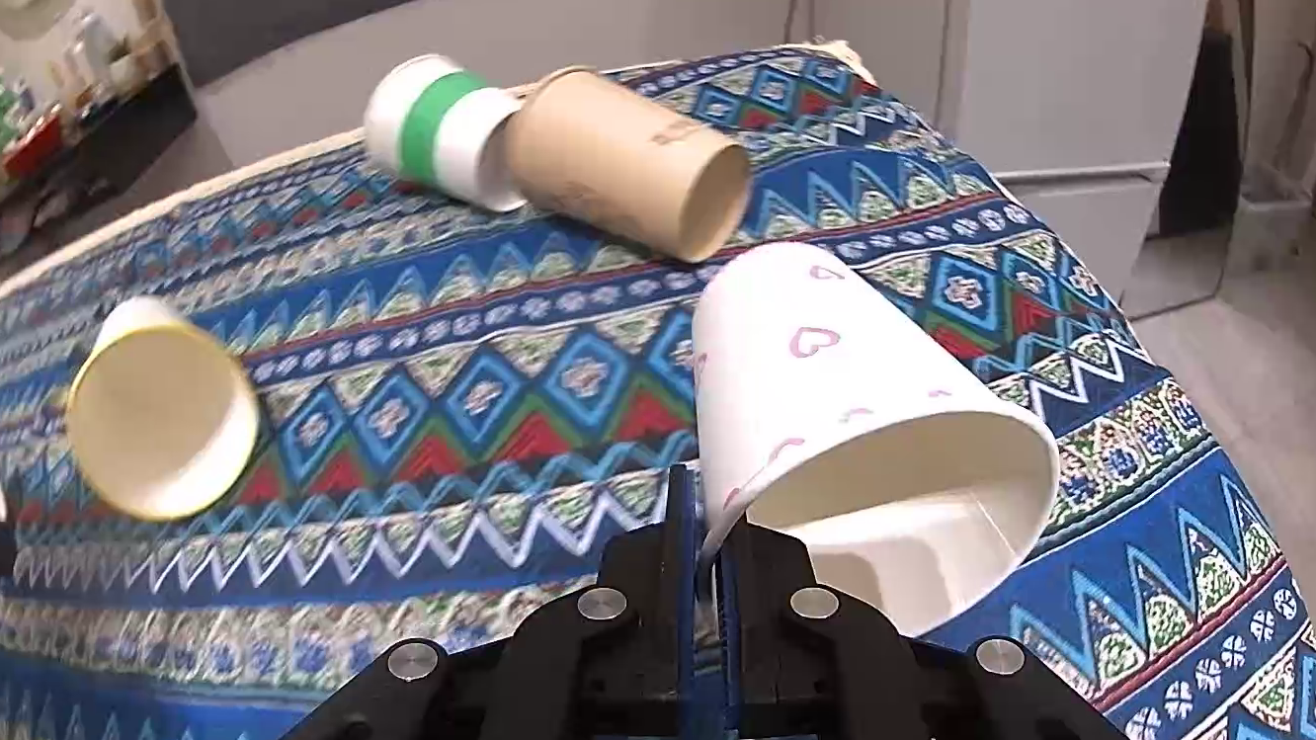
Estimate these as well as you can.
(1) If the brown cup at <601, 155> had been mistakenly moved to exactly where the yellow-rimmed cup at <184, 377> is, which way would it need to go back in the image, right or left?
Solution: right
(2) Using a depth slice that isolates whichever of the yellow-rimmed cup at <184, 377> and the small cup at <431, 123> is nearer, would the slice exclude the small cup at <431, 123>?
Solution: yes
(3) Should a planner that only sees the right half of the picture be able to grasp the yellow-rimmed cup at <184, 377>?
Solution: no
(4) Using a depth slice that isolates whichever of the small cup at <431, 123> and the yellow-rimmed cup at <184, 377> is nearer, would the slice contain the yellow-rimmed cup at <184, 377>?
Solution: yes
